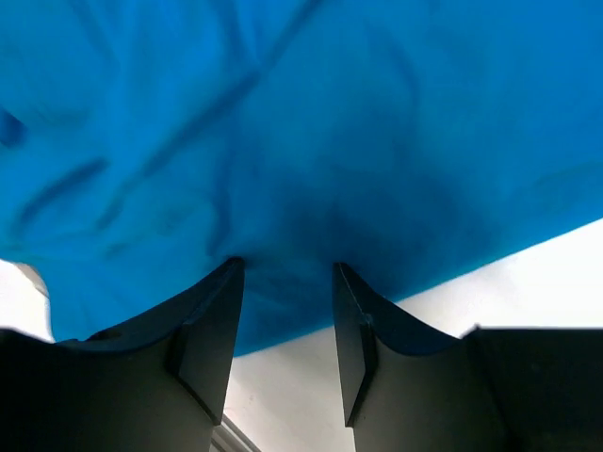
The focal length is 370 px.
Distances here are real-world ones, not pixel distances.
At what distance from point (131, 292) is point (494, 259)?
153 millimetres

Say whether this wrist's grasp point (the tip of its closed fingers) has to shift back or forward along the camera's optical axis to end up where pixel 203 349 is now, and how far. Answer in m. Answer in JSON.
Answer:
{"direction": "back", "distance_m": 0.055}

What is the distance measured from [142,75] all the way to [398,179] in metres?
0.099

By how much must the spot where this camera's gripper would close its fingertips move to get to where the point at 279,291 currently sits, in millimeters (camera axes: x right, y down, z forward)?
(-3, 8, 4)

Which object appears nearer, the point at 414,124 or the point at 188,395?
the point at 188,395

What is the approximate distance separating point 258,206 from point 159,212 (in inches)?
1.72

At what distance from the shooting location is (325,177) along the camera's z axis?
128mm

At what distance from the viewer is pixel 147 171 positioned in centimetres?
14.6

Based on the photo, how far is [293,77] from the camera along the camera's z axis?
11.8 centimetres

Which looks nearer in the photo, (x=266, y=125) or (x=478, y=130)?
(x=478, y=130)

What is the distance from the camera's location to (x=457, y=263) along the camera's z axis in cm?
12.5

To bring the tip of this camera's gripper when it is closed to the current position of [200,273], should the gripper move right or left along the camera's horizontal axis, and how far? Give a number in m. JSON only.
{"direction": "left", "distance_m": 0.039}

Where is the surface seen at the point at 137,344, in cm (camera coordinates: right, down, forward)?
(-3.0, 2.1, 6.7)

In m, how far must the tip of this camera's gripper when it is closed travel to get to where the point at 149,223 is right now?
0.060

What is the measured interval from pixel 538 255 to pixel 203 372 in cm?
11.2

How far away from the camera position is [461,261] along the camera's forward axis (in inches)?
4.90

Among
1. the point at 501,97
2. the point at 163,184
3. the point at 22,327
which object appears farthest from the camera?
the point at 22,327

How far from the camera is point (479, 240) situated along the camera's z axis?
11.9 cm

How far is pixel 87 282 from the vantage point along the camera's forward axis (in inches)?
6.60

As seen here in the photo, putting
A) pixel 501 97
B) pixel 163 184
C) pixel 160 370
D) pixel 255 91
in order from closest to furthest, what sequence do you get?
pixel 160 370
pixel 501 97
pixel 255 91
pixel 163 184

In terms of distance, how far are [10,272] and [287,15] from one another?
8.93 inches

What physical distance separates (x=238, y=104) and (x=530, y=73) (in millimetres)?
88

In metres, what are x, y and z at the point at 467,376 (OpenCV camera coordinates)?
(0.018, 0.016, 0.040)

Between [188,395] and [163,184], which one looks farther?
[163,184]

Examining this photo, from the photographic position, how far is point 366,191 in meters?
0.126

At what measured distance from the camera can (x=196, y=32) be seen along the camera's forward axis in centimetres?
12.2

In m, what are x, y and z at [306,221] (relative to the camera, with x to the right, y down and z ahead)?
(0.002, -0.004, 0.137)
